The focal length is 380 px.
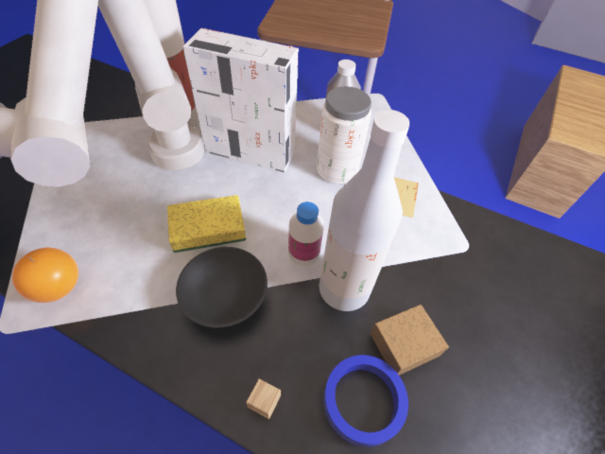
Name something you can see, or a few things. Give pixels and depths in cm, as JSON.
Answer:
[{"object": "bowl", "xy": [221, 287], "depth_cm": 55.1}, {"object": "box", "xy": [408, 340], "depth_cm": 48.3}, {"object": "block", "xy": [264, 398], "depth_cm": 44.1}]

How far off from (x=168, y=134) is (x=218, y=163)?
0.101 meters

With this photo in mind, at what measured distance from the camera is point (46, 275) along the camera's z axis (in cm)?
48.7

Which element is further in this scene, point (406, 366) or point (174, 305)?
point (174, 305)

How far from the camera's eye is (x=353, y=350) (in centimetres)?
50.9

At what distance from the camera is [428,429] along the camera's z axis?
0.456m

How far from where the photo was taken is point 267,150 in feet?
2.191

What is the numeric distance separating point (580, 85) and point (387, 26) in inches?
30.93

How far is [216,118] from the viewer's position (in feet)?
2.118

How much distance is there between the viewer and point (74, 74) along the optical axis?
1.399ft

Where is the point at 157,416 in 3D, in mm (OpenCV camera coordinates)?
(-378, 494, 992)

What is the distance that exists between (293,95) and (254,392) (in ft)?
1.445

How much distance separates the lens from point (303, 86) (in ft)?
6.221

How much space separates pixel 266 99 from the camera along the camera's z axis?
58.4 cm

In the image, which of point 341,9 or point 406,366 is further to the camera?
point 341,9

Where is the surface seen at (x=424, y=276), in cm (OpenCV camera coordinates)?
(18.7, 7.6, 58.1)

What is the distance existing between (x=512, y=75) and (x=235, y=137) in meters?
1.968

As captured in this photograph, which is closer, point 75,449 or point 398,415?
point 398,415
